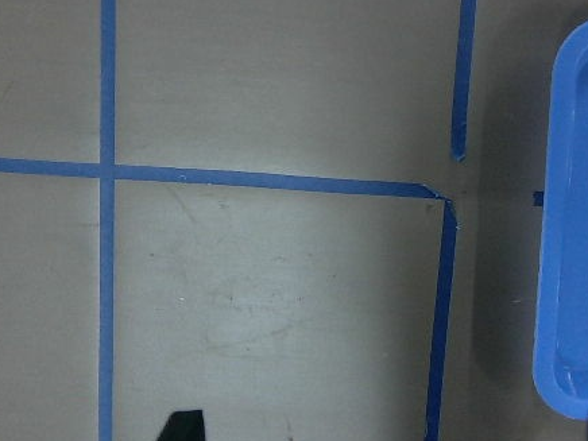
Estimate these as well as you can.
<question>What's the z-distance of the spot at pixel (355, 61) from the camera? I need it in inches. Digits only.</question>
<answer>16.3</answer>
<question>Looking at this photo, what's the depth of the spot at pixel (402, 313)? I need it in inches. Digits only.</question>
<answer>17.5</answer>
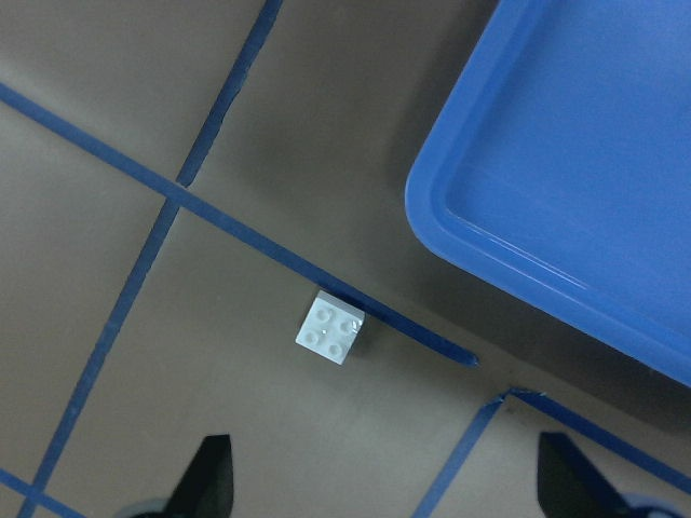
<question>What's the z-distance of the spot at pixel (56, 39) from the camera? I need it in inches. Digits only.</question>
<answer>11.4</answer>
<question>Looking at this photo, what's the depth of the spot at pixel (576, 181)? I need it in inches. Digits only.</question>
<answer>11.0</answer>
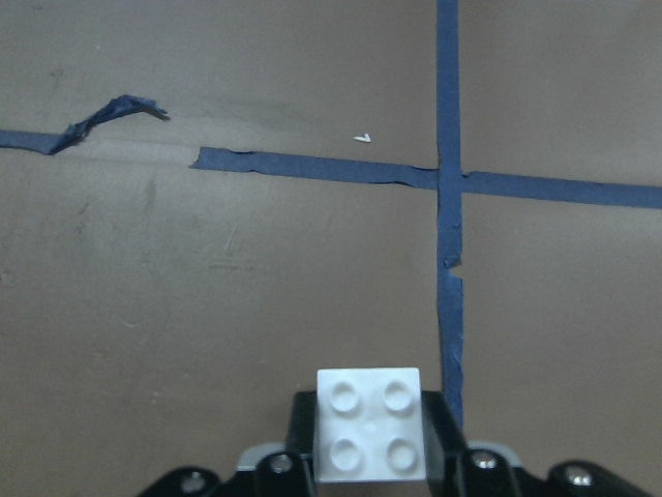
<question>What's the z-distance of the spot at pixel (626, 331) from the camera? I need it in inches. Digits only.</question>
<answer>7.1</answer>
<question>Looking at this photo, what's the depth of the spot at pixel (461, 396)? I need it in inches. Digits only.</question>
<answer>6.7</answer>
